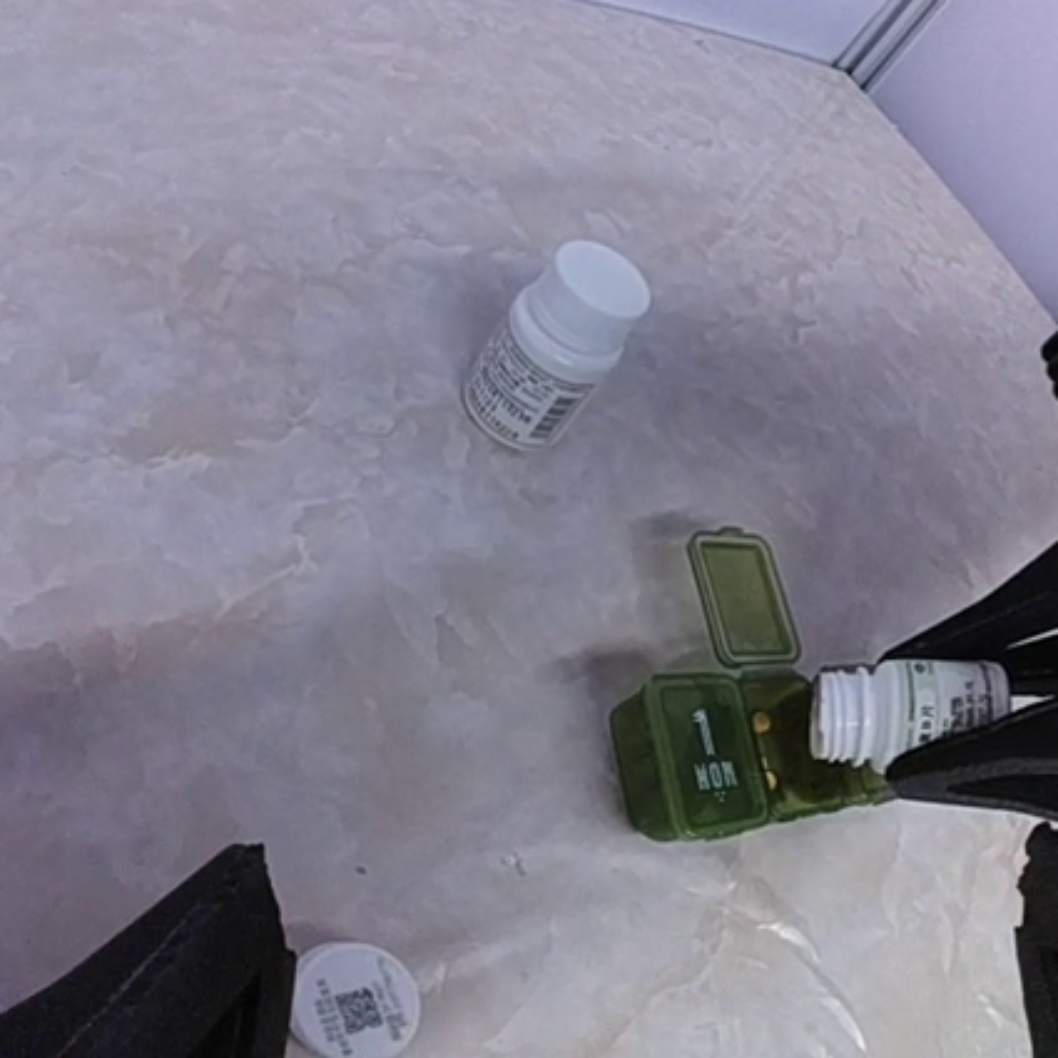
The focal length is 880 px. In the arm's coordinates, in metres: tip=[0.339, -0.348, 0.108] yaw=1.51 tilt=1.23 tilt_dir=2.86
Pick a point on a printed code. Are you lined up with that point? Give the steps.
Printed code: pixel (357, 1006)
Spot straight below the gripper: (411, 975)
Gap right in the picture ≈ -0.013 m
Gap up in the picture ≈ -0.010 m
Picture right, in the arm's axes = (cos(yaw), sin(yaw)) = (cos(1.51), sin(1.51)) = (0.061, 0.998)
Picture up, in the arm's axes = (-sin(yaw), cos(yaw)) = (-0.998, 0.061)
Move = gap right × picture right + gap up × picture up = -0.013 × (0.061, 0.998) + (-0.010) × (-0.998, 0.061) = (0.009, -0.014) m
Target = tip + move = (0.339, -0.348) + (0.009, -0.014) = (0.348, -0.362) m
Length of the move = √(0.009² + (-0.014)²) = 0.017 m
Lined up (within 0.02 m)? 0.017 < 0.02, so yes
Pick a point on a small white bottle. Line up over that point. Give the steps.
Small white bottle: pixel (556, 347)
Spot straight below the gripper: (411, 975)
Gap right in the picture ≈ 0.006 m
Gap up in the picture ≈ 0.150 m
Picture right, in the arm's axes = (cos(yaw), sin(yaw)) = (cos(1.51), sin(1.51)) = (0.061, 0.998)
Picture up, in the arm's axes = (-sin(yaw), cos(yaw)) = (-0.998, 0.061)
Move = gap right × picture right + gap up × picture up = 0.006 × (0.061, 0.998) + 0.150 × (-0.998, 0.061) = (-0.149, 0.015) m
Target = tip + move = (0.339, -0.348) + (-0.149, 0.015) = (0.190, -0.333) m
Length of the move = √((-0.149)² + 0.015²) = 0.150 m
Lined up before moving (within 0.02 m)? 0.150 ≥ 0.02, so no
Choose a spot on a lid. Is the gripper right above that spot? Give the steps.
Lid: pixel (733, 566)
Spot straight below the gripper: (411, 975)
Gap right in the picture ≈ 0.073 m
Gap up in the picture ≈ 0.115 m
Picture right, in the arm's axes = (cos(yaw), sin(yaw)) = (cos(1.51), sin(1.51)) = (0.061, 0.998)
Picture up, in the arm's axes = (-sin(yaw), cos(yaw)) = (-0.998, 0.061)
Move = gap right × picture right + gap up × picture up = 0.073 × (0.061, 0.998) + 0.115 × (-0.998, 0.061) = (-0.110, 0.080) m
Target = tip + move = (0.339, -0.348) + (-0.110, 0.080) = (0.229, -0.268) m
Length of the move = √((-0.110)² + 0.080²) = 0.136 m
Lined up (within 0.02 m)? 0.136 ≥ 0.02, so no
